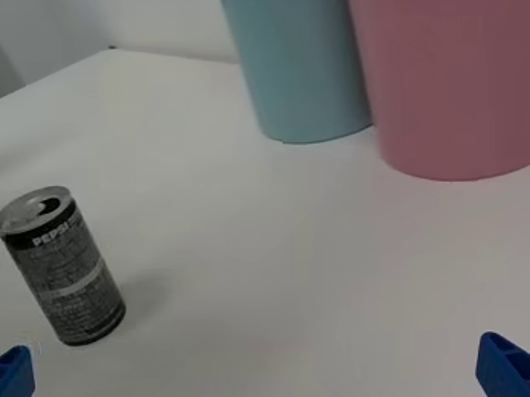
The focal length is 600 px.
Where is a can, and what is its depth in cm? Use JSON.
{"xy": [48, 238], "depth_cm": 37.3}
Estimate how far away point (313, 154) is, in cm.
57.8
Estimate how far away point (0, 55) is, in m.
1.70
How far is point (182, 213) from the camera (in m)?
0.55
